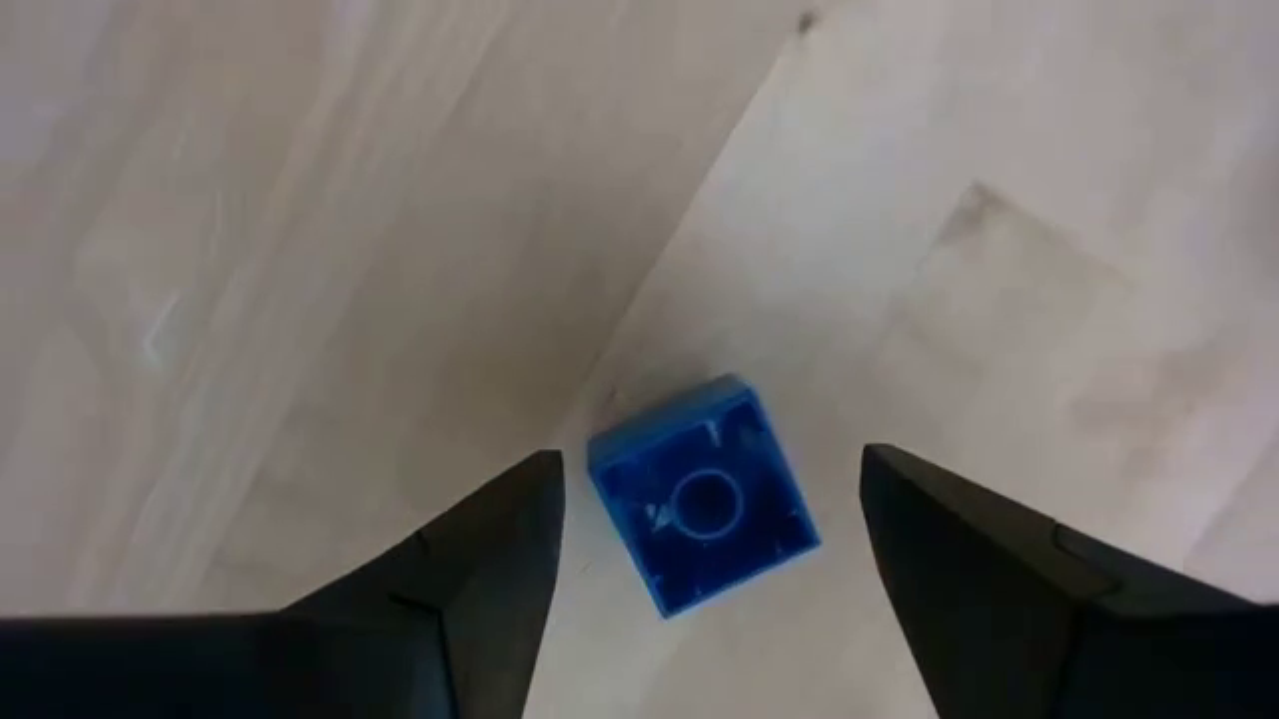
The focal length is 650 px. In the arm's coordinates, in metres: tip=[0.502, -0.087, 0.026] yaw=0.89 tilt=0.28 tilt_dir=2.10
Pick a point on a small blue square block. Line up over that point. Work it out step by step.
Small blue square block: pixel (694, 482)
Where the gripper would land: (703, 468)
Offset right in the image ~ -0.001 m
Offset up in the image ~ -0.002 m
Image right, in the arm's axes = (cos(yaw), sin(yaw)) = (cos(0.89), sin(0.89)) = (0.629, 0.777)
Image up, in the arm's axes = (-sin(yaw), cos(yaw)) = (-0.777, 0.629)
Move = offset right * image right + offset up * image up = -0.001 * (0.629, 0.777) + (-0.002) * (-0.777, 0.629) = (0.001, -0.002) m
Target = tip + move = (0.502, -0.087) + (0.001, -0.002) = (0.503, -0.089) m
Distance to move = sqrt(0.001**2 + (-0.002)**2) = 0.002 m
Lined up before the move (within 0.02 m)? 0.002 < 0.02, so yes
